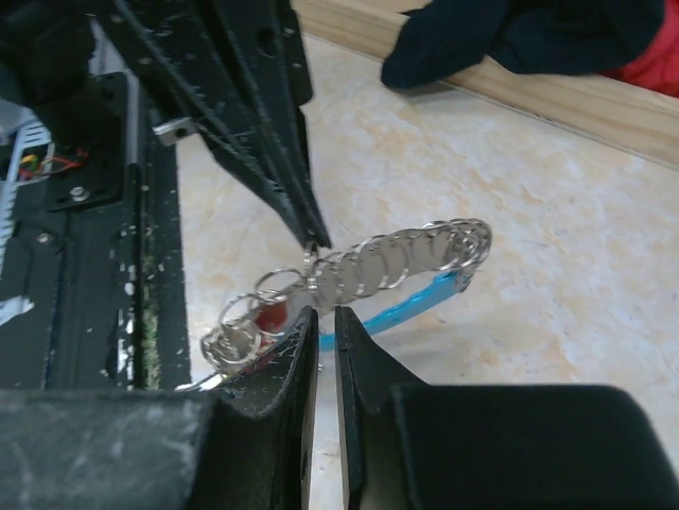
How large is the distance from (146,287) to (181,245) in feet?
0.15

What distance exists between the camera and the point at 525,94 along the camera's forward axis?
1.303 ft

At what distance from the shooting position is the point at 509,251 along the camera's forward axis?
336 mm

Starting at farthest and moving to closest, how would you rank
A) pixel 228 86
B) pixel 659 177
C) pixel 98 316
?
pixel 659 177
pixel 98 316
pixel 228 86

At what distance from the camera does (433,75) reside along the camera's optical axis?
408 mm

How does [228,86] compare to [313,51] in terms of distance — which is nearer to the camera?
[228,86]

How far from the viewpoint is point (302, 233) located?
0.554 ft

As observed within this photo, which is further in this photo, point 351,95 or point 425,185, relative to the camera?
point 351,95

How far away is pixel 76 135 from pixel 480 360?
0.42 meters

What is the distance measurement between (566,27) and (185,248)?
15.16 inches

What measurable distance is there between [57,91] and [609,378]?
49.7 cm

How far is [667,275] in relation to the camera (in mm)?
316

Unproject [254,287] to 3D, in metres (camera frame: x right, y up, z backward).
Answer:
(-0.068, -0.023, -0.333)

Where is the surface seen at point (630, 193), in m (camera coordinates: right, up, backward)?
(0.254, 0.056, -0.358)

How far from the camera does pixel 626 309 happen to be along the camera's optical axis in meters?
0.30

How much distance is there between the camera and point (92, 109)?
0.40 meters

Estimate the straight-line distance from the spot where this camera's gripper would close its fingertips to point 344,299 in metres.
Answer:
0.03

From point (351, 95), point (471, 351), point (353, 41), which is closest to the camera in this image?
point (471, 351)

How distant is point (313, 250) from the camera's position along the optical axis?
6.82 inches

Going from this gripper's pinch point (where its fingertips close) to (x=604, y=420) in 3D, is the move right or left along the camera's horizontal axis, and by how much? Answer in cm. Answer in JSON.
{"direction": "right", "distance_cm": 2.5}

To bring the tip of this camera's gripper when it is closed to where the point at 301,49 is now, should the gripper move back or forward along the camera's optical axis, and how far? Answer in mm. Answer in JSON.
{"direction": "forward", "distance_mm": 39}

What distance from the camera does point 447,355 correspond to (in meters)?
0.29

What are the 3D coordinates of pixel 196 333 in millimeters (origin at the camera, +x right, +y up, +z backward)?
(-108, -57, -315)

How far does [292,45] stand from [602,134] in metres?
0.34

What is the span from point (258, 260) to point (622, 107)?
341mm

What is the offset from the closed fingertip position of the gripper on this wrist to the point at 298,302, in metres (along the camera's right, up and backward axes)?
(-0.014, 0.001, -0.034)
